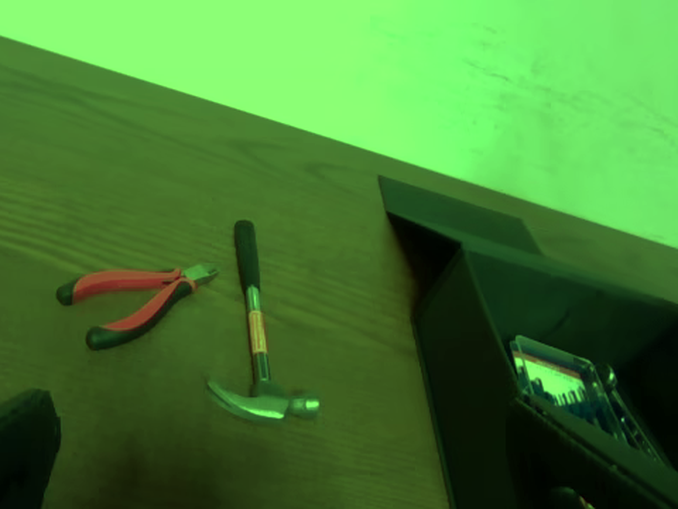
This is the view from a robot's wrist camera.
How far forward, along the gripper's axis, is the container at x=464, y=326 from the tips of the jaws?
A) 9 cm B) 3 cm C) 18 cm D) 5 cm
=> C
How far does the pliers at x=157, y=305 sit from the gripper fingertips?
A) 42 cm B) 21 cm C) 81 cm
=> B
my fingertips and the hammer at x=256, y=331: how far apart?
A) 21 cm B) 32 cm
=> A
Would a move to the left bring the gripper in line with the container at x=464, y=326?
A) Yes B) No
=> B
